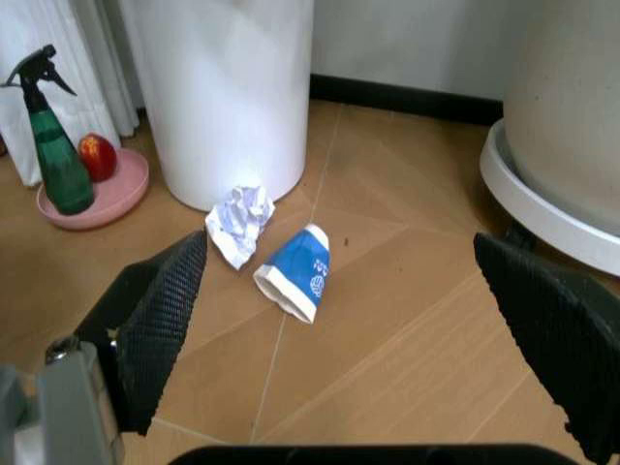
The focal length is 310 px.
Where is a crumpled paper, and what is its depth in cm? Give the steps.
Position in the image: (239, 221)
Opposite edges: (217, 247), (269, 197)
Size in pixels = √((269 - 217)² + (247 - 197)²) = 72 px
Real size ≈ 13.4 cm
Depth = focal length · real size / size in pixels = 310 · 13.4 / 72 = 57.7 cm
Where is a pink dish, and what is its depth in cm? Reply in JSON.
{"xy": [107, 199], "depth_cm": 65.7}
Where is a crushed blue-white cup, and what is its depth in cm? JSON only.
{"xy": [294, 273], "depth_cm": 51.4}
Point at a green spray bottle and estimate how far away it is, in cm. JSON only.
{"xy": [53, 155], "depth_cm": 58.5}
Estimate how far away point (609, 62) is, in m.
0.419
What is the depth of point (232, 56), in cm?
50.6
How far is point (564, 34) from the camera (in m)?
0.462
